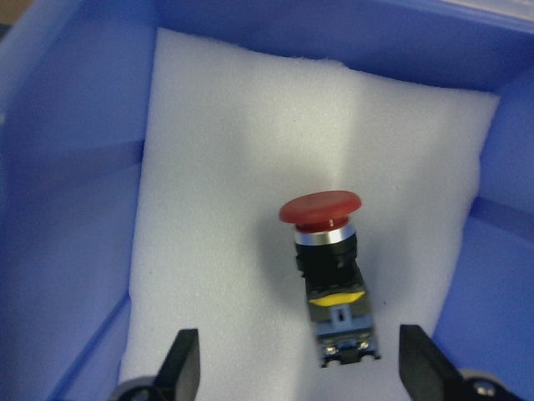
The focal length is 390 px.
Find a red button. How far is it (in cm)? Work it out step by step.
Position in the image: (318, 212)
Endpoints: (279, 217), (360, 206)
Apparent size = sqrt((360 - 279)^2 + (217 - 206)^2) = 82 px
Physical size ≈ 3.7 cm
Depth = focal length * physical size / apparent size = 390 * 3.7 / 82 = 17.6 cm
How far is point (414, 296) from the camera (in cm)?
21.9
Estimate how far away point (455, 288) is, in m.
0.213
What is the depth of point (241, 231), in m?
0.206
